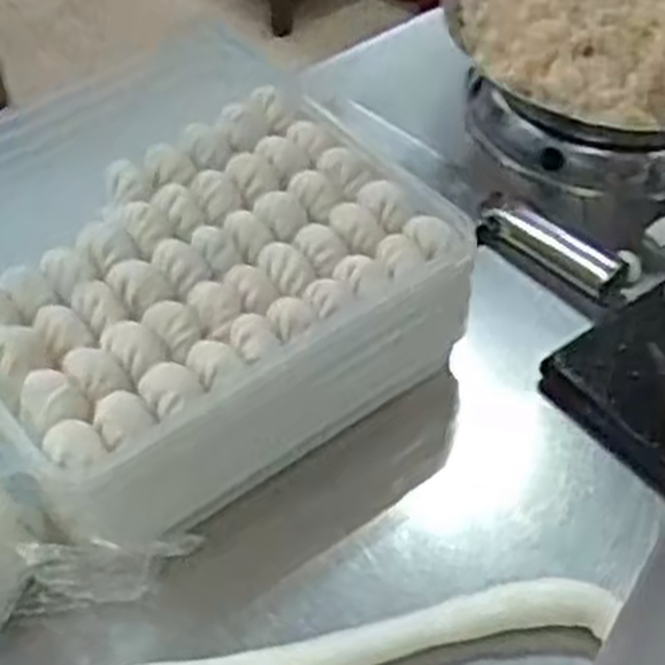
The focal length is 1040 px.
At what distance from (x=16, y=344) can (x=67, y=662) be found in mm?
194

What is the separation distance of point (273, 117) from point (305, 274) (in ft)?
0.486

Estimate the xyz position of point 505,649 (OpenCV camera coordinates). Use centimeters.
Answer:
(9.9, 18.0, 58.1)

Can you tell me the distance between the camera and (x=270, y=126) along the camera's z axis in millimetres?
739

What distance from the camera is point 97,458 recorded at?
0.553 meters

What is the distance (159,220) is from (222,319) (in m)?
0.095

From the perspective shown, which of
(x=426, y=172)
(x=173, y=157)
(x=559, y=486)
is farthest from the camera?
(x=426, y=172)

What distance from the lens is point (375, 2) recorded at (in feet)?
7.884

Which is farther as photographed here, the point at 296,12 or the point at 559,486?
the point at 296,12

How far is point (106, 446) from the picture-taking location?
1.854 ft

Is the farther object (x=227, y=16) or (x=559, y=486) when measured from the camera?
(x=227, y=16)

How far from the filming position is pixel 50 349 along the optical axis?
2.018 ft

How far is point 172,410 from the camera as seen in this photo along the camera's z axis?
1.873 ft

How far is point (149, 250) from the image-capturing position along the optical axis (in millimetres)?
669

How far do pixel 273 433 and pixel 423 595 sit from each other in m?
0.133

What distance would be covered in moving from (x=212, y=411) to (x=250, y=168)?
7.73 inches

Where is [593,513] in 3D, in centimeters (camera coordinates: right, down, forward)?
(16.3, 11.3, 64.4)

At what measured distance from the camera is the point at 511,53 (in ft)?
2.694

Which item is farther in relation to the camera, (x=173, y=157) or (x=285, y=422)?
(x=173, y=157)

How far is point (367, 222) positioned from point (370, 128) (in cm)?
25.2

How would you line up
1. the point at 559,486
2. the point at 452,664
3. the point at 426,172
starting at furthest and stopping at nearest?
the point at 426,172
the point at 559,486
the point at 452,664

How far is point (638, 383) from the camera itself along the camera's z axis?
69.0 centimetres

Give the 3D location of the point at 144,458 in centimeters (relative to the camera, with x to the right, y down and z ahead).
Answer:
(-10.2, 6.9, 56.7)
